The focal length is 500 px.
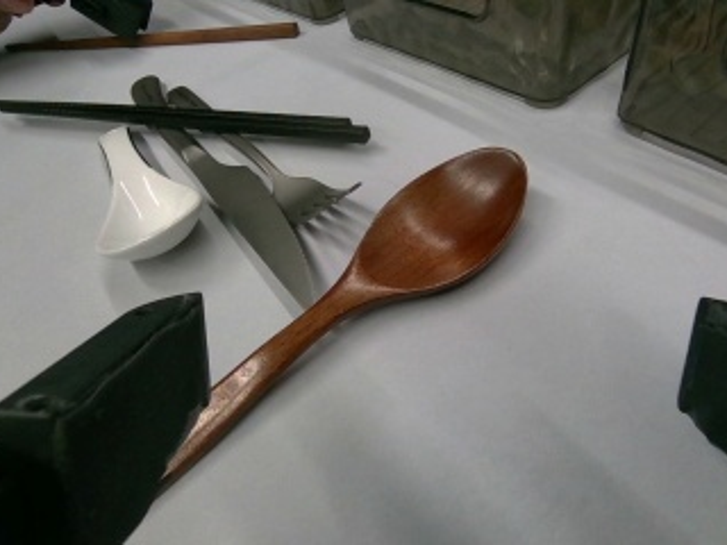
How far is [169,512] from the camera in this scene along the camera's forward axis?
0.132m

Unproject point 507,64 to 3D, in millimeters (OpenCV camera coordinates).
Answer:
(62, -90, 209)

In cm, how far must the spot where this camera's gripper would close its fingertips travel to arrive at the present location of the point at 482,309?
4.5

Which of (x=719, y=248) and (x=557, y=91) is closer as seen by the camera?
(x=719, y=248)

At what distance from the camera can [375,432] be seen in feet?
0.437

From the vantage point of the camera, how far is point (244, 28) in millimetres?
327

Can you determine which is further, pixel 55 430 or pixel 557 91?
pixel 557 91

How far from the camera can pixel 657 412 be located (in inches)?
4.69

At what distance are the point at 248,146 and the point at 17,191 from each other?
0.415 ft

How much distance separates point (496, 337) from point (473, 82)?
5.61 inches

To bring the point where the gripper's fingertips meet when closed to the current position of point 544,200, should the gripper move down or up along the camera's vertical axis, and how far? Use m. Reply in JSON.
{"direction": "up", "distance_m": 0.032}

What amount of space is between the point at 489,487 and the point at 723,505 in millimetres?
51

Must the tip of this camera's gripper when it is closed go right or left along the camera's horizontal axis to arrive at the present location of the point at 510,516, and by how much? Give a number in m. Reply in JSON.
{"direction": "right", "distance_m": 0.019}

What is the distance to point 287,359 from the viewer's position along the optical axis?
5.80 inches

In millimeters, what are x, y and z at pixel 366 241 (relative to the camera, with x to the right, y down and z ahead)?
(1, -10, 164)

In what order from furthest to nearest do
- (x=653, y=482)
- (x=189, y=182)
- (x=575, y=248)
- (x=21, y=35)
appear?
(x=21, y=35) > (x=189, y=182) > (x=575, y=248) > (x=653, y=482)

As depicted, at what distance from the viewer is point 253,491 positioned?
0.427ft

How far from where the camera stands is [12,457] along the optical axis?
55mm

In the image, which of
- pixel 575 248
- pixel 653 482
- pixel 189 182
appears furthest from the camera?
pixel 189 182

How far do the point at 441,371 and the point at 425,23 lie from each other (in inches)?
6.91

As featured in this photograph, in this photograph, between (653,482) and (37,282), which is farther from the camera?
(37,282)

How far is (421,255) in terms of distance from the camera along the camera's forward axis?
158 millimetres

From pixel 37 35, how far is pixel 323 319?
42.2 cm

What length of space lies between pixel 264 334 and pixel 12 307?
0.112 meters

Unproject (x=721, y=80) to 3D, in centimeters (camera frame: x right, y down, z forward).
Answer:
(11.4, -6.1, 14.9)

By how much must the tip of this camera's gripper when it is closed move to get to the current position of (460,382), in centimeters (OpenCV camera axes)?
(1.2, 2.4, 2.5)

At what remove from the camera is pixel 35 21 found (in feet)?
1.453
